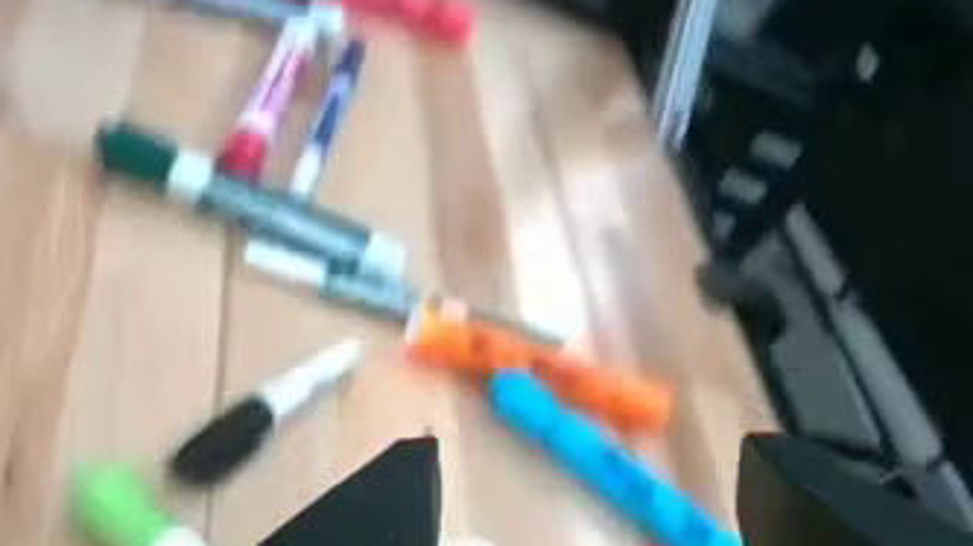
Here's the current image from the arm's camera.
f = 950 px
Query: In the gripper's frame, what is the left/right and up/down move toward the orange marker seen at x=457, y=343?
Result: Left by 3.2 cm; down by 7.8 cm
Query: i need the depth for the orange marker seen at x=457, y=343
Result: Approx. 36.6 cm
